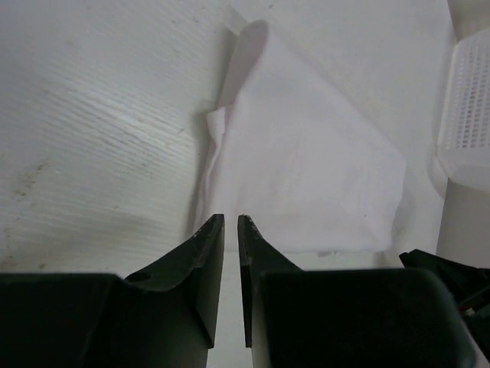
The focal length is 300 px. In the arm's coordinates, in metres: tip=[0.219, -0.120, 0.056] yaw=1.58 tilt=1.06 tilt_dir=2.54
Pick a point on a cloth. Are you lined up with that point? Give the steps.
Cloth: pixel (298, 162)
Where the gripper would land, going straight down: (174, 210)
Error right in the image ~ 0.128 m
Error up in the image ~ 0.029 m
Image right, in the arm's axes = (cos(yaw), sin(yaw)) = (cos(1.58), sin(1.58)) = (-0.009, 1.000)
Image up, in the arm's axes = (-sin(yaw), cos(yaw)) = (-1.000, -0.009)
Move = error right * image right + error up * image up = 0.128 * (-0.009, 1.000) + 0.029 * (-1.000, -0.009) = (-0.030, 0.128) m
Target = tip + move = (0.219, -0.120) + (-0.030, 0.128) = (0.189, 0.008) m
Length of the move = sqrt((-0.030)**2 + 0.128**2) = 0.131 m
Lined up (within 0.02 m)? 0.131 >= 0.02, so no
